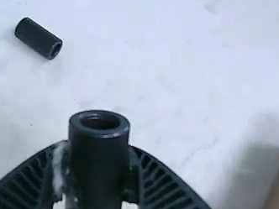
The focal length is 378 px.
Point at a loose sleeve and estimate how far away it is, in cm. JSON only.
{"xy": [39, 37], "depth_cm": 28.4}
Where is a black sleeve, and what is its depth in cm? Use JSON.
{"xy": [98, 172], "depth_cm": 12.0}
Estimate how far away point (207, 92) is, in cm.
31.4
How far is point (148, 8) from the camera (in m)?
0.365
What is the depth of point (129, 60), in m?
0.315
